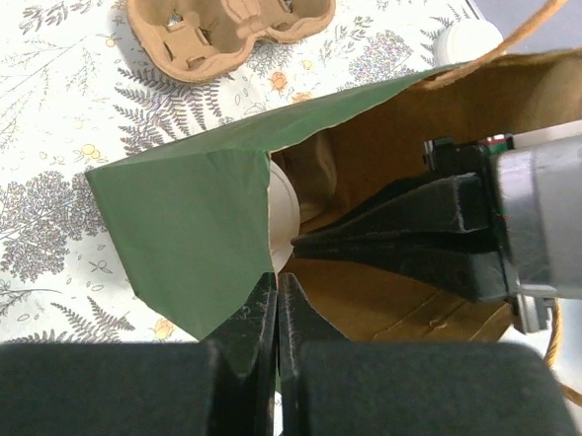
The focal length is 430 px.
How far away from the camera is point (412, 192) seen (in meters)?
0.186

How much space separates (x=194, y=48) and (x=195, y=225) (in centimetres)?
30.5

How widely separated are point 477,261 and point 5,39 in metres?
0.420

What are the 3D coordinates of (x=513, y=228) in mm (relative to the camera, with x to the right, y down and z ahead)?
(61, 3, 117)

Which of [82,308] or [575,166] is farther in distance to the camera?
[82,308]

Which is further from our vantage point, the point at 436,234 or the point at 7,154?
the point at 7,154

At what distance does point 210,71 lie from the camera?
0.388m

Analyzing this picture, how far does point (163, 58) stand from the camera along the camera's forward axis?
1.220 feet

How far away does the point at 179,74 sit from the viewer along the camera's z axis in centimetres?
37.5

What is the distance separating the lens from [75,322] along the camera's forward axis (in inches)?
14.07

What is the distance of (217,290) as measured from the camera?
0.608 feet

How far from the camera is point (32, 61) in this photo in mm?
374

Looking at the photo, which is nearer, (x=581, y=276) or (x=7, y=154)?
(x=581, y=276)

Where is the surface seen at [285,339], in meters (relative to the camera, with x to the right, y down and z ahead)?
(-0.001, 0.025, 0.085)

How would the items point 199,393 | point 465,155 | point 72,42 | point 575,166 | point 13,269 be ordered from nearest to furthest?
point 199,393
point 575,166
point 465,155
point 13,269
point 72,42

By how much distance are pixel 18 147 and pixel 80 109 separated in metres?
0.062

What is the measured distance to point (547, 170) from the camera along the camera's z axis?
107 millimetres

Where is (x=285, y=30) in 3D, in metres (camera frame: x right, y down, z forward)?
(-0.006, -0.190, 0.431)

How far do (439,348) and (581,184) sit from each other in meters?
0.091

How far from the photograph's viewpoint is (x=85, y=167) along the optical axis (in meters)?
0.379

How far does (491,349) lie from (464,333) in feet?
0.599

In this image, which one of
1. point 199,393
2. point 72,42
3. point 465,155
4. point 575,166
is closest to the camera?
point 199,393

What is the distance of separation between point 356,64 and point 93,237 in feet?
1.170
